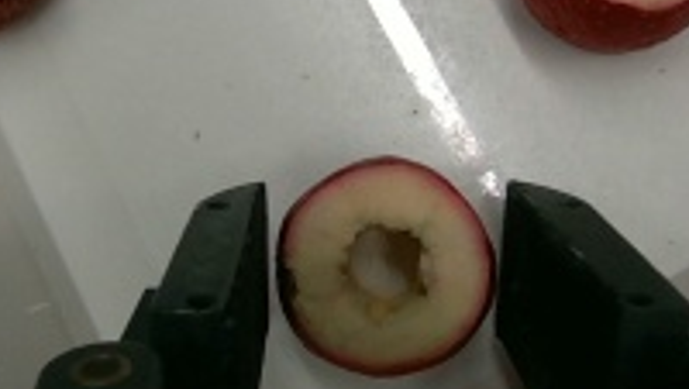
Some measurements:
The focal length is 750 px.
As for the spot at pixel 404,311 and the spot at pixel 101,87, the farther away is the spot at pixel 101,87.
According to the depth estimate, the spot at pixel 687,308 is 68 mm from the camera.
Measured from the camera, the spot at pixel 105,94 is 119 mm away.
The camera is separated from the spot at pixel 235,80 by 118 mm.
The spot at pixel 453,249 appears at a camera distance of 96 mm.
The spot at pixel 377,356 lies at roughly 96 mm from the camera.
